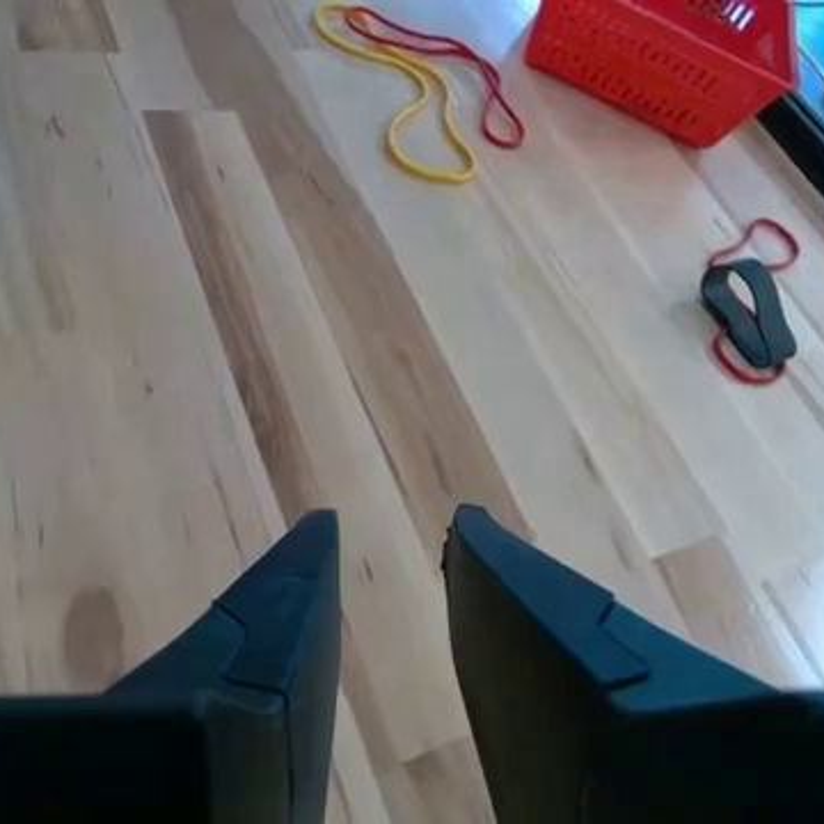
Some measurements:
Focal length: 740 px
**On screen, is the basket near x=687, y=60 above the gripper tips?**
yes

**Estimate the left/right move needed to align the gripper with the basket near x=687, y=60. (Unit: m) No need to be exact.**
right 0.18

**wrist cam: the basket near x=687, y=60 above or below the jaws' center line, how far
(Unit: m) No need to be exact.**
up 0.09

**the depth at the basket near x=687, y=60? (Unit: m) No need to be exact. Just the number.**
0.40

